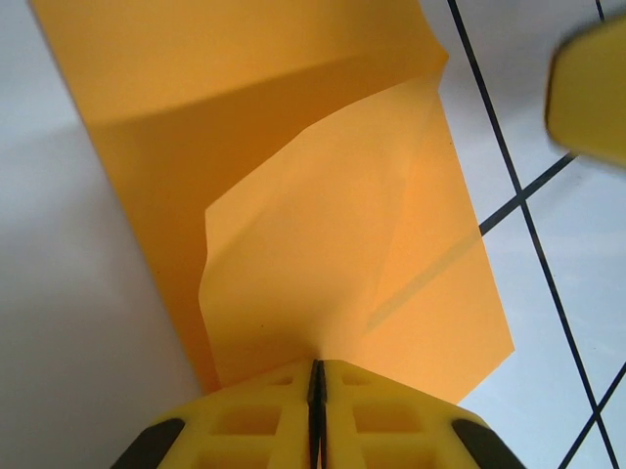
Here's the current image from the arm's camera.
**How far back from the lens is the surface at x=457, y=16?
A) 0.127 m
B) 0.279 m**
A

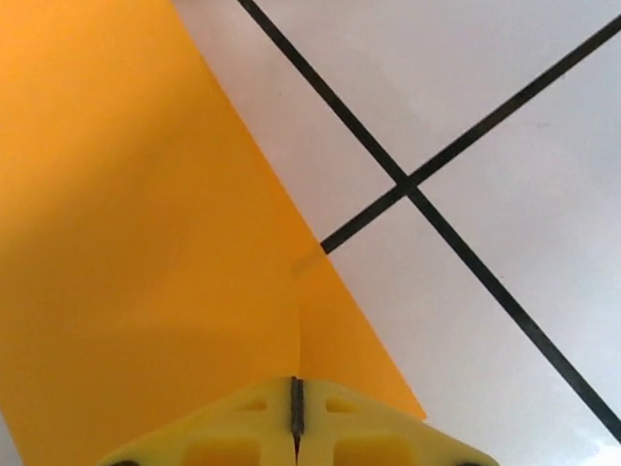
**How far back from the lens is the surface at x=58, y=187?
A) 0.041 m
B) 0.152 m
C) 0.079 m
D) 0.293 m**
B

